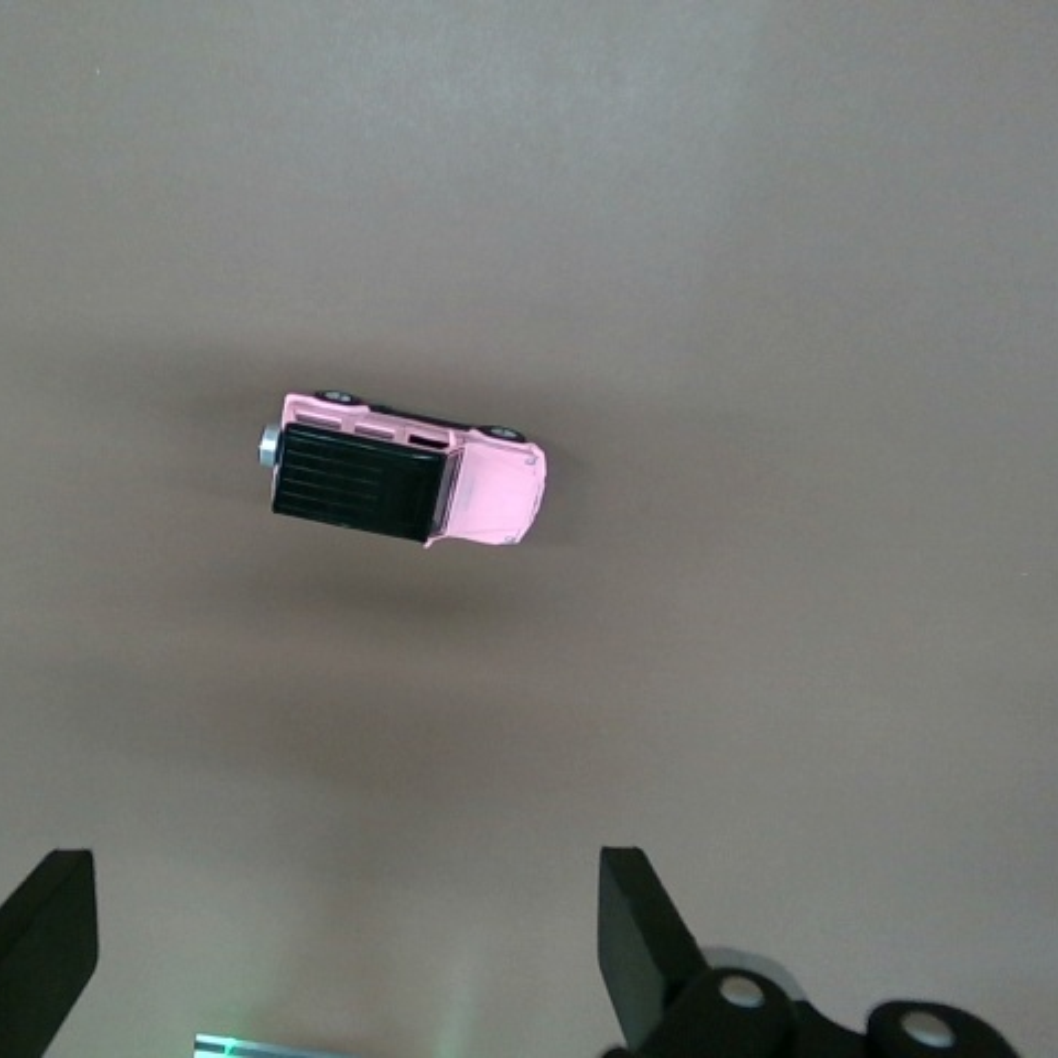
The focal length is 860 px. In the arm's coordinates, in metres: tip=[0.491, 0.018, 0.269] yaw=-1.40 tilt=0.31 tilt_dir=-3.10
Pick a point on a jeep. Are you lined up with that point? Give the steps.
Jeep: at (402, 472)
Where the gripper would land: (400, 479)
Gap right in the picture ≈ 0.002 m
Gap up in the picture ≈ 0.004 m
Picture right, in the arm's axes = (cos(yaw), sin(yaw)) = (cos(-1.40), sin(-1.40)) = (0.170, -0.985)
Picture up, in the arm's axes = (-sin(yaw), cos(yaw)) = (0.985, 0.170)
Move = gap right · picture right + gap up · picture up = 0.002 · (0.170, -0.985) + 0.004 · (0.985, 0.170) = (0.004, -0.001) m
Target = tip + move = (0.491, 0.018) + (0.004, -0.001) = (0.495, 0.017) m
Length of the move = √(0.004² + (-0.001)²) = 0.004 m
Lined up (within 0.02 m)? 0.004 < 0.02, so yes
